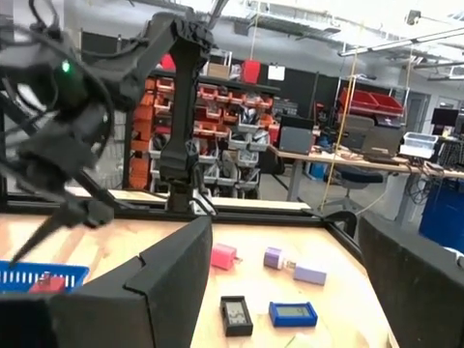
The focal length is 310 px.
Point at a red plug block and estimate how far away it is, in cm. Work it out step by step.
Position in the image: (224, 252)
Endpoints: (220, 268), (225, 245)
Size in the image = sqrt((225 - 220)^2 + (268 - 245)^2) = 24 px
True size ≈ 3.9 cm
Distance = focal length * true size / size in the image = 310 * 3.9 / 24 = 50.4 cm
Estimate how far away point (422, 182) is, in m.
3.028
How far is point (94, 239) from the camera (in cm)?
56.9
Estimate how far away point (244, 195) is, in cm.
246.7
